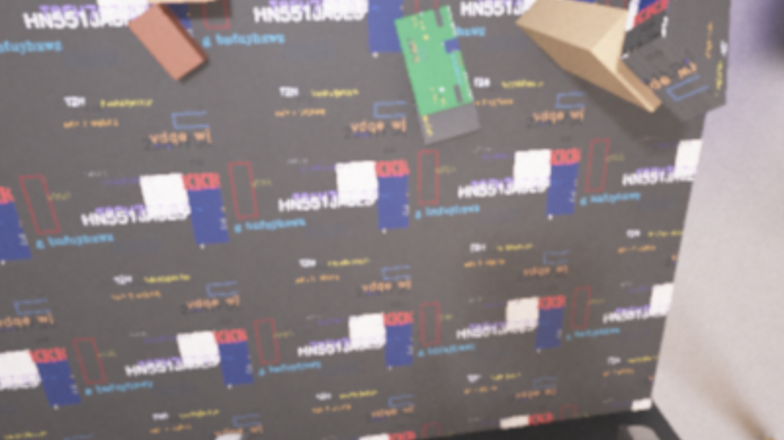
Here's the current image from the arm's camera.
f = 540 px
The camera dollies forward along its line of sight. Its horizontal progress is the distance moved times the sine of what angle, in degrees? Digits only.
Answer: 27
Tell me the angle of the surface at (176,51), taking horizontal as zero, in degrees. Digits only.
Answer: 1
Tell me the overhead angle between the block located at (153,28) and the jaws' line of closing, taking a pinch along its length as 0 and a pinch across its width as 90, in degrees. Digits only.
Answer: 59
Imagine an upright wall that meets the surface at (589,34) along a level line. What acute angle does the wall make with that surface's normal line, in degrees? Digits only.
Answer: 90
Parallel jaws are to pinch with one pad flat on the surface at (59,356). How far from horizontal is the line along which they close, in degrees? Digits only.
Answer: 90
